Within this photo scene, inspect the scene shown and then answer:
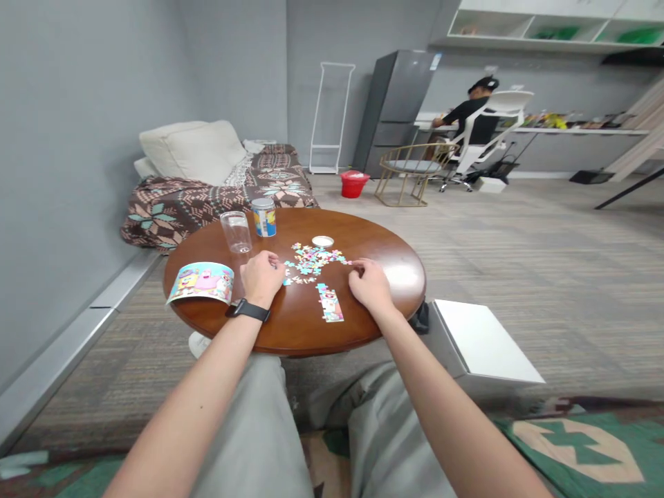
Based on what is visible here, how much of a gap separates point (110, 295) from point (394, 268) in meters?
1.25

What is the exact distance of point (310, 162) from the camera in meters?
3.18

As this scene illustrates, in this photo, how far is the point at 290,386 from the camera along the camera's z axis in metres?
0.70

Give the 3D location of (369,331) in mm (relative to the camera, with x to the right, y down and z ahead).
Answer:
(57, 173, 352)

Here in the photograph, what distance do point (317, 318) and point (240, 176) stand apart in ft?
5.50

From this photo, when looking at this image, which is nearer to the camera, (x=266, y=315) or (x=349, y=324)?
(x=266, y=315)

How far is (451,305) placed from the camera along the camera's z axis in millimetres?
999

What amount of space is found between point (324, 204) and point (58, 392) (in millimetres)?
2245

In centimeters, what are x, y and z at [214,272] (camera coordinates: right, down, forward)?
(-21.9, 5.7, 37.1)

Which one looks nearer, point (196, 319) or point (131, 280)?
point (196, 319)

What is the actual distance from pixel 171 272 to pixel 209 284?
15.3 centimetres

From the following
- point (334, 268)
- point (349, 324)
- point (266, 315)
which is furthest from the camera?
point (334, 268)

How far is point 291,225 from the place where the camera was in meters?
0.64

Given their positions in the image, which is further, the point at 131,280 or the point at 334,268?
the point at 131,280

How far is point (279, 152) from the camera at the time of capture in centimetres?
245.9

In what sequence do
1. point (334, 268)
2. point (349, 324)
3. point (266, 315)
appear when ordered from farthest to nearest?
point (334, 268) → point (349, 324) → point (266, 315)

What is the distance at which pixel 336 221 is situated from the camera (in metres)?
0.67

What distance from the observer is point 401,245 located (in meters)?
0.61

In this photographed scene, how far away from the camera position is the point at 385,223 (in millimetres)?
1987

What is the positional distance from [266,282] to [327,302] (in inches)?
4.73

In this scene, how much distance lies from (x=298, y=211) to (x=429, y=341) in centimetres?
90.6

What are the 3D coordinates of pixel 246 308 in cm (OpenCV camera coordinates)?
(-12.9, 11.8, 30.5)

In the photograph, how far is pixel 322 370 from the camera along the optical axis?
78.5cm
